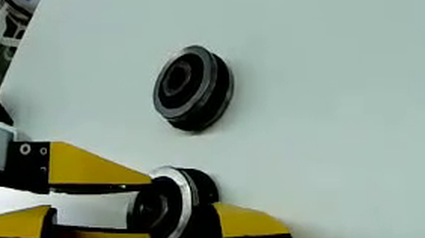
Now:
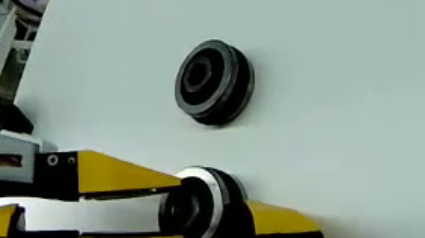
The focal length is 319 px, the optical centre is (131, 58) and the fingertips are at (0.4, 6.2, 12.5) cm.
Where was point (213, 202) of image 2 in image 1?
[182, 203]
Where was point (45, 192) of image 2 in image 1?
[16, 181]
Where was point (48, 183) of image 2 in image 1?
[19, 171]
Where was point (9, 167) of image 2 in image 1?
out of view
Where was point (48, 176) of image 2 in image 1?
[19, 165]
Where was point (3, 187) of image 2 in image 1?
out of view
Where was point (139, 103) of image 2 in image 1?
[116, 105]
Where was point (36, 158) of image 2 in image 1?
[9, 147]
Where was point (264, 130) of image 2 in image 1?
[240, 135]
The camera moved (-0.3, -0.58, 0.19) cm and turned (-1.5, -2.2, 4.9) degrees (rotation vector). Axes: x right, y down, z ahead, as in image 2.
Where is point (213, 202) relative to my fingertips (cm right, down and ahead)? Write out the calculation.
Same point in image 1: (182, 203)
Lens distortion: too large to triangulate
Depth ≈ 12.1 cm
Right of the camera ≈ 3.4 cm
Down from the camera ≈ 6.1 cm
From the fingertips = (right, down, depth) - fingertips = (3.4, 6.1, 12.1) - (0.4, 6.2, 12.5) = (3.0, -0.1, -0.4) cm
Between the fingers? maybe
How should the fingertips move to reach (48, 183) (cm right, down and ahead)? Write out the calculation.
Same point in image 1: (19, 171)
Lens distortion: large, but it has little effect on this depth
Without the rotation = (19, 171) rotated by (1.5, 2.2, -4.9) degrees = (43, 169)
Shift in y = 169 - 183 = -14 px
Pixels from centre = 169 - 58 = 111 px
Depth = (focal length * move down - pixels from centre * move ahead) / shift = (319 * (-0.58) - 111 * 0.19) / (-14) = (-185.02 - 21.09) / (-14) = -206.11 / (-14) = 14.7 cm
Right of the camera ≈ -4.1 cm
Down from the camera ≈ 6.2 cm
From the fingertips = (right, down, depth) - fingertips = (-4.1, 6.2, 14.7) - (0.4, 6.2, 12.5) = (-4.5, 0.0, 2.2) cm
Between the fingers? no
